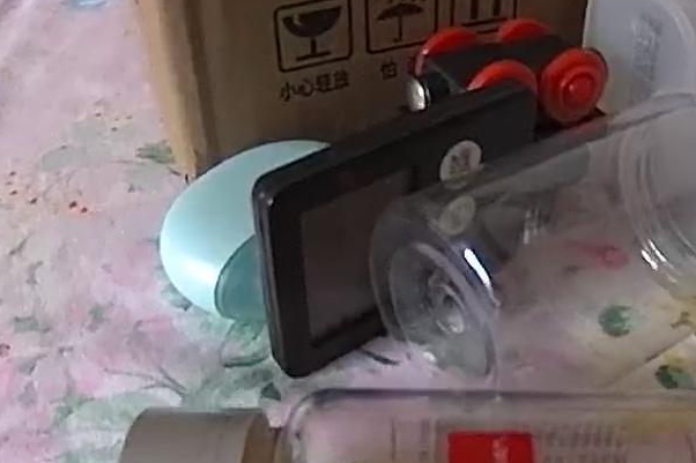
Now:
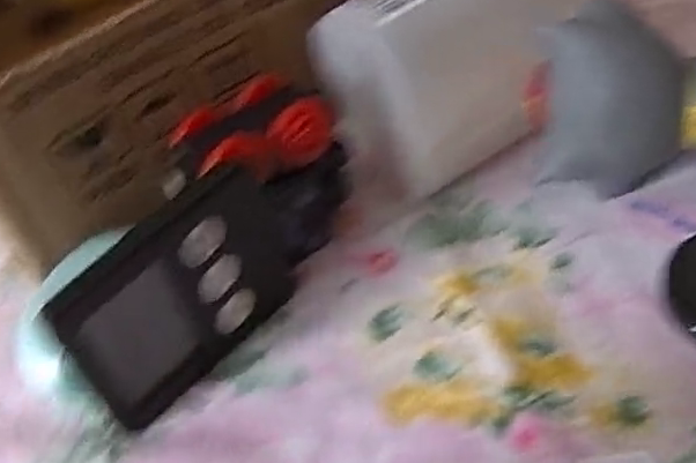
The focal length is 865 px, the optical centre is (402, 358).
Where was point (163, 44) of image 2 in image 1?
out of view
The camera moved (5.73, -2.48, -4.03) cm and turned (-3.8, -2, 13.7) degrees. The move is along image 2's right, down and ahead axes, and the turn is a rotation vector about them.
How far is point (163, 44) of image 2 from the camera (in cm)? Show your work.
Same point in image 1: out of view, so can't triangulate
Depth ≈ 23.2 cm
